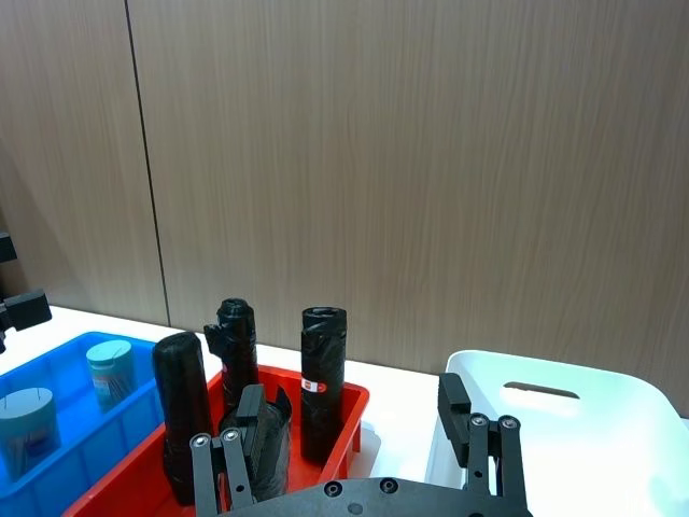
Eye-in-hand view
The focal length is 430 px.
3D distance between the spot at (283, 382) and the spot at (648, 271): 43.9 cm.
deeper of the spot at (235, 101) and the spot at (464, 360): The spot at (235, 101).
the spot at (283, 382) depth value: 48.3 cm.
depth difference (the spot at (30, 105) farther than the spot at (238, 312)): 24.1 cm.
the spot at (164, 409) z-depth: 36.5 cm.
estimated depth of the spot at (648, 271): 48.5 cm.
